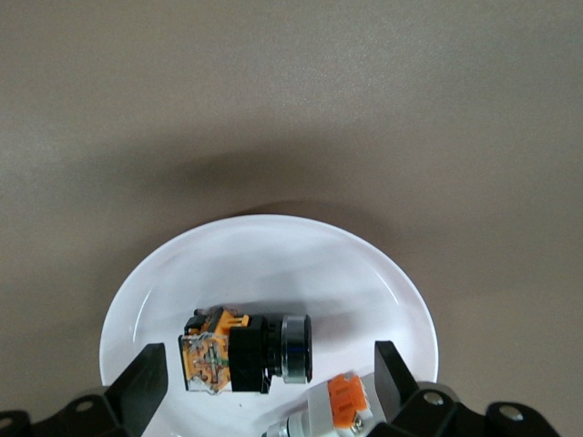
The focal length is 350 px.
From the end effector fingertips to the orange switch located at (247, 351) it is 2 cm.
